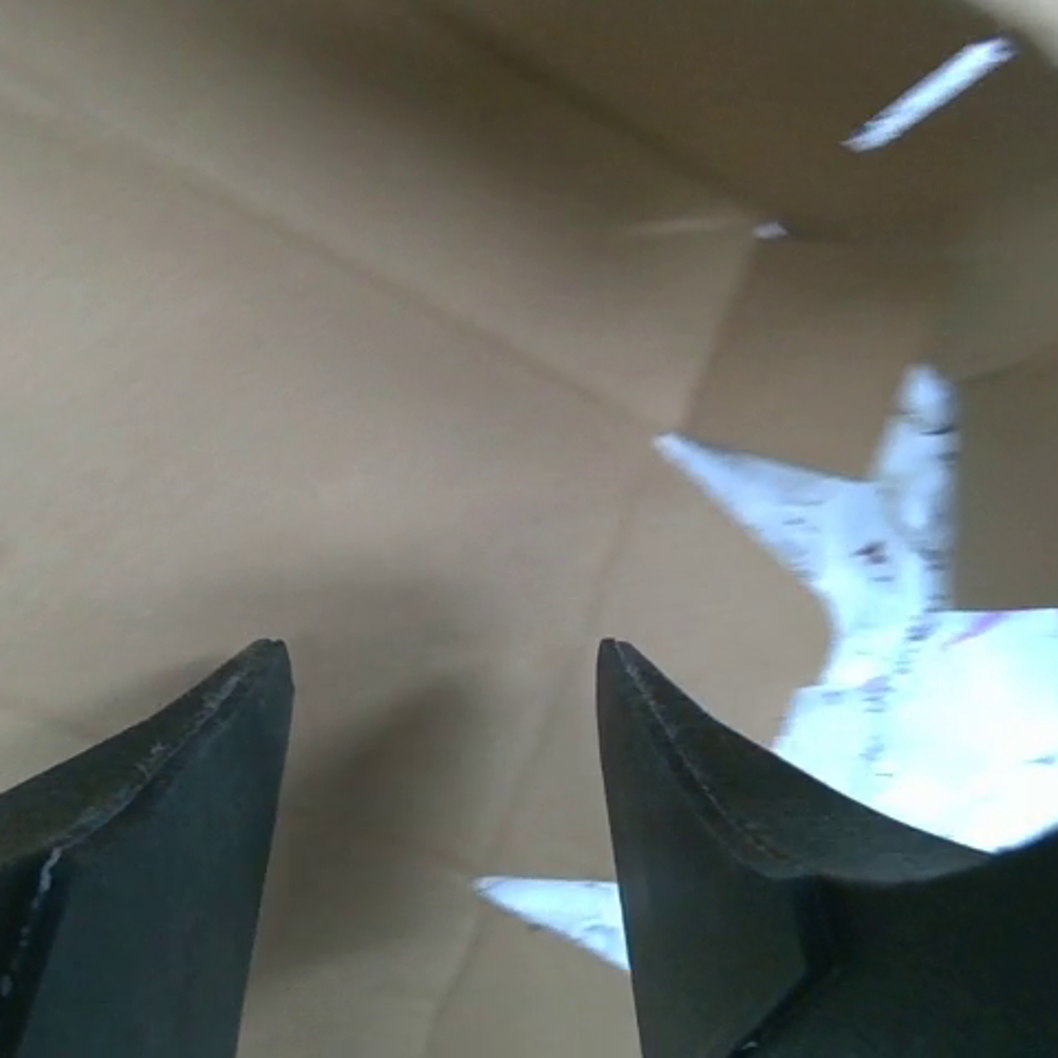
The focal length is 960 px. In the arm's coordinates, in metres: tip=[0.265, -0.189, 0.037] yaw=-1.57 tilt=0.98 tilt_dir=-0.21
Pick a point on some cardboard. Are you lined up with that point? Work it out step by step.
Cardboard: at (131, 331)
Spot straight below the gripper: (406, 654)
Offset right in the picture ≈ -0.048 m
Offset up in the picture ≈ 0.054 m
Picture right, in the arm's axes = (cos(yaw), sin(yaw)) = (cos(-1.57), sin(-1.57)) = (0.001, -1.000)
Picture up, in the arm's axes = (-sin(yaw), cos(yaw)) = (1.000, 0.001)
Move = offset right · picture right + offset up · picture up = -0.048 · (0.001, -1.000) + 0.054 · (1.000, 0.001) = (0.054, 0.048) m
Goal = tip + move = (0.265, -0.189) + (0.054, 0.048) = (0.319, -0.141) m
Distance to move = √(0.054² + 0.048²) = 0.072 m
Lined up (within 0.02 m)? 0.072 ≥ 0.02, so no
